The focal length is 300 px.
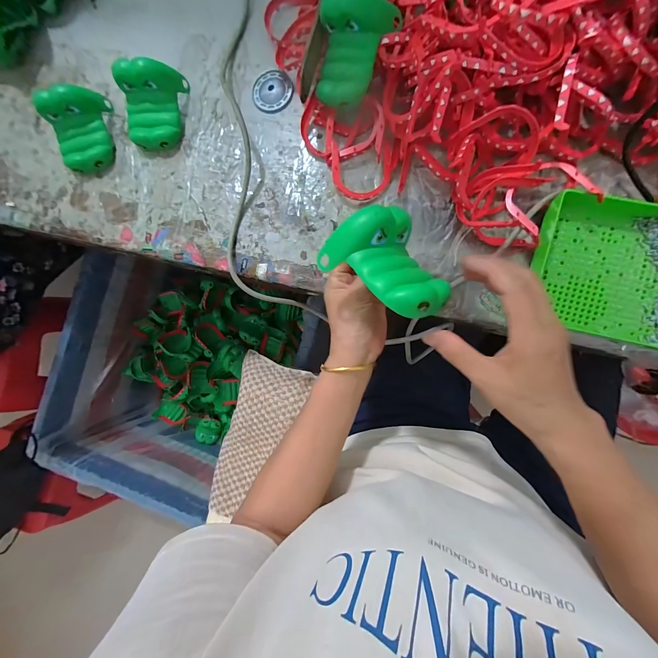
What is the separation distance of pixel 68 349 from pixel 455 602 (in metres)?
0.88

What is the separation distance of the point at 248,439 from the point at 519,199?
57.4 centimetres

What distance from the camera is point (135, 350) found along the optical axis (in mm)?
924

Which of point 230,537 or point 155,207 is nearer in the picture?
point 230,537

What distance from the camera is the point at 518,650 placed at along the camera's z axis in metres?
0.16

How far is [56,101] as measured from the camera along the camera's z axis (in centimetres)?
37.6

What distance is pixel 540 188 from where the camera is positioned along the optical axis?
1.187ft

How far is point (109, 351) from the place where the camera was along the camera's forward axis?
0.83 meters

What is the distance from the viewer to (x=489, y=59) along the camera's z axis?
29.0cm

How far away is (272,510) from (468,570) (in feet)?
0.62

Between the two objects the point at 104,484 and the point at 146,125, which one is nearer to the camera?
the point at 146,125

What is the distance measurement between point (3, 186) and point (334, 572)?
0.64 meters

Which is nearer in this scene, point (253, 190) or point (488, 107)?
point (488, 107)

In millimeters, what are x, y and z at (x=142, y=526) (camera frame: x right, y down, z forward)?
(-751, 794, 1192)

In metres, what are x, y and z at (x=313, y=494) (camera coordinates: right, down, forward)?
(-0.017, 0.178, 0.320)

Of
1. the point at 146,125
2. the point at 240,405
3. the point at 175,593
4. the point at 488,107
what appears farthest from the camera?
the point at 240,405

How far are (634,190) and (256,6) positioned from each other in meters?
0.53

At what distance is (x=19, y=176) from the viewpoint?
0.42 metres

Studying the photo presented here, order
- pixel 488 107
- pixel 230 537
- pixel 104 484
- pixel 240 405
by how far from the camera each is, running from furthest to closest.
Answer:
pixel 104 484 > pixel 240 405 > pixel 488 107 > pixel 230 537

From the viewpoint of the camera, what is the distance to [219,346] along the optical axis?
2.862 feet

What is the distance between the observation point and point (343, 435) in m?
0.33

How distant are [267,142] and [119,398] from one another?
35.31 inches

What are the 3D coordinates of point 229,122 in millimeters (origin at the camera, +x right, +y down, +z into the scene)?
(-137, -285, 410)
